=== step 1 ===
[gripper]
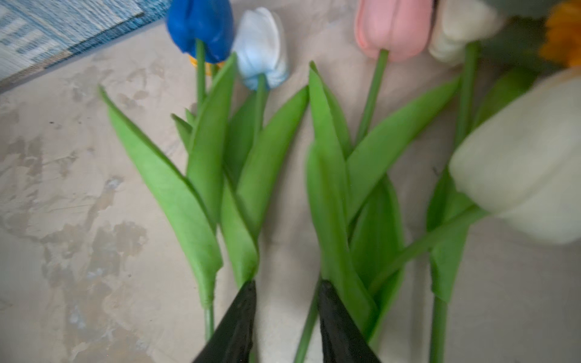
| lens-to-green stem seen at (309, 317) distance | 0.110 meters |
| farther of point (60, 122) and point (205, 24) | point (60, 122) |
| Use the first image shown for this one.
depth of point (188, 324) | 0.133 meters |
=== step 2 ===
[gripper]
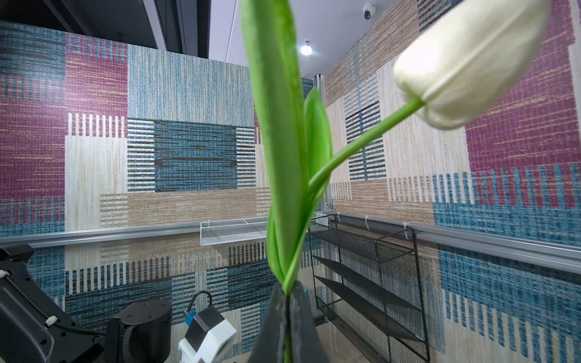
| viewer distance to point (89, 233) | 0.557 meters |
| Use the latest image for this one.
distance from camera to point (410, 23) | 0.499 meters |
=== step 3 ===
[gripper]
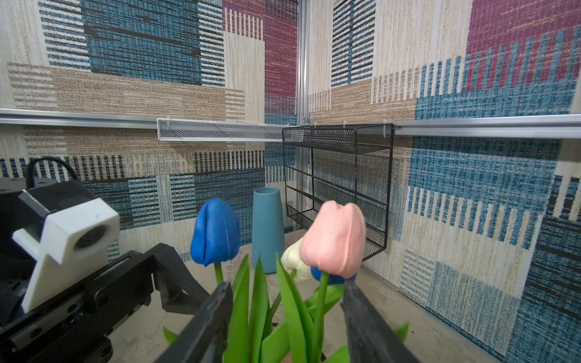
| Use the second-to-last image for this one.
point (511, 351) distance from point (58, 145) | 1.120 meters |
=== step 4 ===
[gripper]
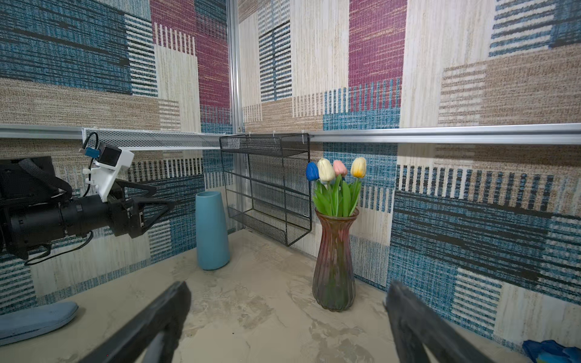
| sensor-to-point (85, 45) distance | 0.542 meters |
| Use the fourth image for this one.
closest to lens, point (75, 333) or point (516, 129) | point (516, 129) |
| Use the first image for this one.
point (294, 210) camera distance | 0.123 meters |
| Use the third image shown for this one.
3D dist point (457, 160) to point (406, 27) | 0.293 meters |
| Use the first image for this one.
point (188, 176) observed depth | 0.100 meters |
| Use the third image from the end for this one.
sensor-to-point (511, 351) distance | 0.375 meters |
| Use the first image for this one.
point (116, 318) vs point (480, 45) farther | point (116, 318) |
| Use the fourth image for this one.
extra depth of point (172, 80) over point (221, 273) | 0.093 meters |
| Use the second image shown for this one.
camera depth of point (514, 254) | 0.326 meters |
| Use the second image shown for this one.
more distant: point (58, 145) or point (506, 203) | point (58, 145) |
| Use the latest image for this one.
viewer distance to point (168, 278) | 0.588 meters |
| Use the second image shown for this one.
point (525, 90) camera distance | 0.335 meters |
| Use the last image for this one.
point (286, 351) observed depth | 0.382 meters |
